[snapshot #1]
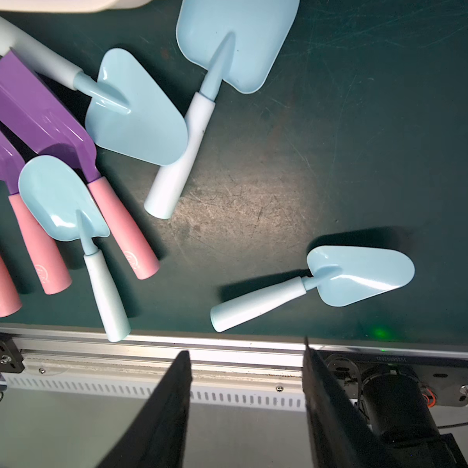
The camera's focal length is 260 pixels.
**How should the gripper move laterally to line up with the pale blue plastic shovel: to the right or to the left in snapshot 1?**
Left.

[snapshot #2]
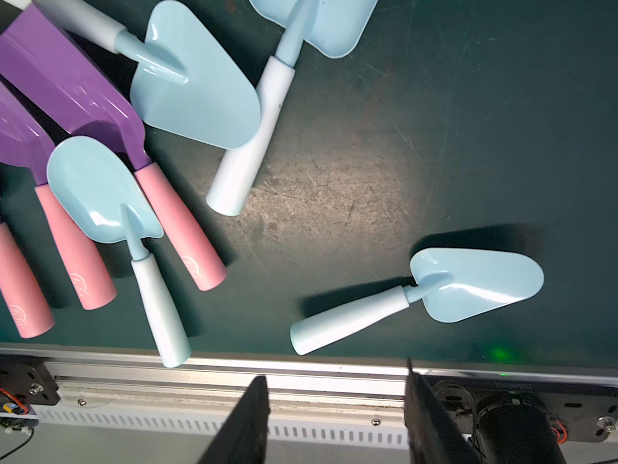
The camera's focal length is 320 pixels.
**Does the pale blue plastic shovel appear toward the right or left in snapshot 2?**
Right.

